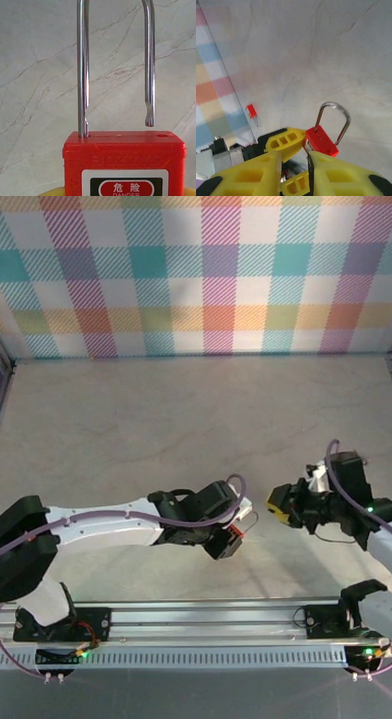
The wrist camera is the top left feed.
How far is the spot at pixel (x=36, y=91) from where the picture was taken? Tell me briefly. From the viewpoint of this photo, the spot at pixel (x=36, y=91) is 5.9 inches away.
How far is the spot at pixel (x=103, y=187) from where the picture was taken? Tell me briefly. From the viewpoint of this photo, the spot at pixel (x=103, y=187) is 2.9 inches away.
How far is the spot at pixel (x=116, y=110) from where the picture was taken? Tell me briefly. From the viewpoint of this photo, the spot at pixel (x=116, y=110) is 6.1 inches away.
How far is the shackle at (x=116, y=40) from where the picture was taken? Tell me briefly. From the viewpoint of this photo, the shackle at (x=116, y=40) is 6.2 inches away.
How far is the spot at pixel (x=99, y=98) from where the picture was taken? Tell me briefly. From the viewpoint of this photo, the spot at pixel (x=99, y=98) is 6.1 inches away.
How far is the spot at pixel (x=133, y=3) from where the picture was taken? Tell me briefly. From the viewpoint of this photo, the spot at pixel (x=133, y=3) is 6.3 inches away.
